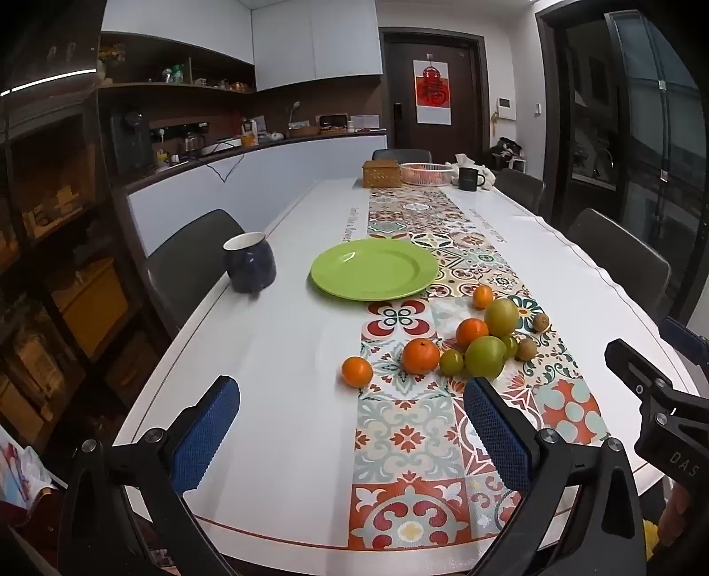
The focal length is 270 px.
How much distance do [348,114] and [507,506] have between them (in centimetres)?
253.9

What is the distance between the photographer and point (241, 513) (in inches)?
6.67

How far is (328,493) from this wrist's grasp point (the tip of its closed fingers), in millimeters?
143

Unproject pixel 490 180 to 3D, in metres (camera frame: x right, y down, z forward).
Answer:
(0.652, -0.566, 1.066)

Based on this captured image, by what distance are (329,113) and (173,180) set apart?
166.0cm

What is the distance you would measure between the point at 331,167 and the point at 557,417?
218.4cm

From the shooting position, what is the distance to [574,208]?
5.091 ft

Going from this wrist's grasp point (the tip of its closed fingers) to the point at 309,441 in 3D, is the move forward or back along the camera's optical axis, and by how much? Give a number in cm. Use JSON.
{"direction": "forward", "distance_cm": 10.4}

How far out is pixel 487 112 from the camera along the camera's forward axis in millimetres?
1781

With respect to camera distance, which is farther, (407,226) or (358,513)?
(407,226)

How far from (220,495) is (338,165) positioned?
2200mm

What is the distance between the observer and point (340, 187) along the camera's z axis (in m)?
1.13

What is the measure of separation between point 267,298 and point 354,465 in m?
0.31

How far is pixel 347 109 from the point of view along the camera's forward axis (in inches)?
75.74

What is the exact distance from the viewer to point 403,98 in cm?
195.8

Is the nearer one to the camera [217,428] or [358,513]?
[217,428]

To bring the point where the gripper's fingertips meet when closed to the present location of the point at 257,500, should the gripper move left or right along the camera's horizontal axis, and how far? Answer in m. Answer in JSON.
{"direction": "left", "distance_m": 0.082}

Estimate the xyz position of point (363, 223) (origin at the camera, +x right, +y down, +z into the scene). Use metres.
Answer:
(0.032, -0.204, 0.698)

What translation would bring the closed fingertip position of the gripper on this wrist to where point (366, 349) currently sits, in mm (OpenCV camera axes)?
(18, 24, 199)

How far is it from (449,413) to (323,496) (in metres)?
0.14

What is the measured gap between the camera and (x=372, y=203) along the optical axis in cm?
86.3

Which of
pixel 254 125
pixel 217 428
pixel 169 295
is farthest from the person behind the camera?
pixel 254 125

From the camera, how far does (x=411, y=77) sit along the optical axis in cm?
182.2

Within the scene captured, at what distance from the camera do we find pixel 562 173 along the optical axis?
56.71 inches

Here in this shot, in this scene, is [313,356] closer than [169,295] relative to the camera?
Yes

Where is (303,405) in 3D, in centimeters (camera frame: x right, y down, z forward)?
(-5.0, 10.9, 26.9)

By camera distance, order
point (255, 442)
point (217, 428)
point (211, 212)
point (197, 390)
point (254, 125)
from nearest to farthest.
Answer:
point (217, 428) < point (255, 442) < point (197, 390) < point (211, 212) < point (254, 125)
